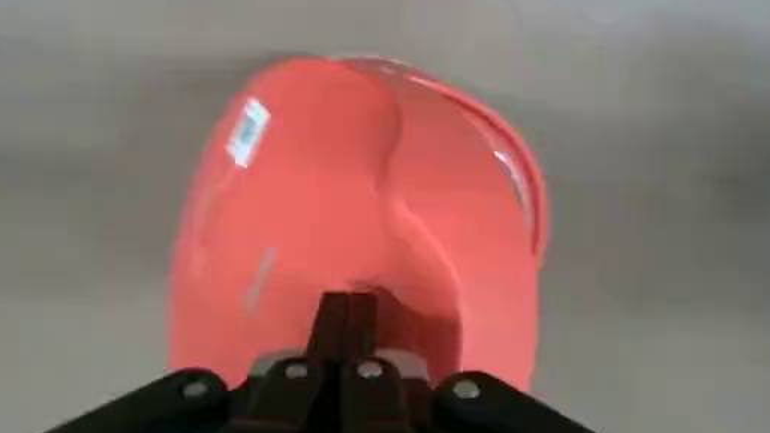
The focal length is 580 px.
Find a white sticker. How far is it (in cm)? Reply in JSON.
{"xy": [253, 119], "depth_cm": 16.0}
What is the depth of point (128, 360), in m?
0.452
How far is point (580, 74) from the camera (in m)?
0.472
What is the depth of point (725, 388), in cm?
56.6
